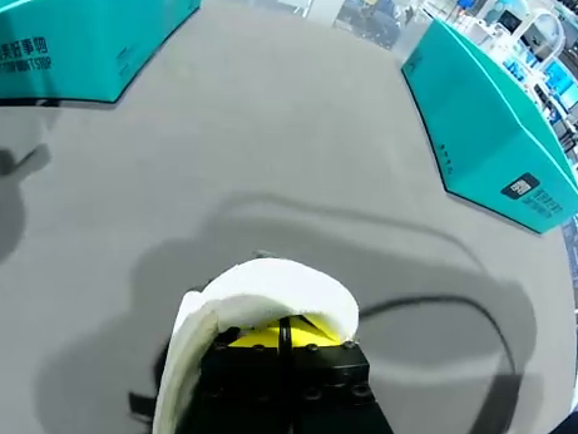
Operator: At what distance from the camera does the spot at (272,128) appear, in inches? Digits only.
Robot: 10.3
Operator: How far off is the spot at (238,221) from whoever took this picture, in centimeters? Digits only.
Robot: 20.9
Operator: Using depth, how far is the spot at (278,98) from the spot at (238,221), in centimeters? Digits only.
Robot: 16.2
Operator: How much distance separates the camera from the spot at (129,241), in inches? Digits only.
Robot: 6.9
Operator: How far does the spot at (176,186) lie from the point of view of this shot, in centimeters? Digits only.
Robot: 20.6
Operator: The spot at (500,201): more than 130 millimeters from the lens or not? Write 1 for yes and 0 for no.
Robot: 1
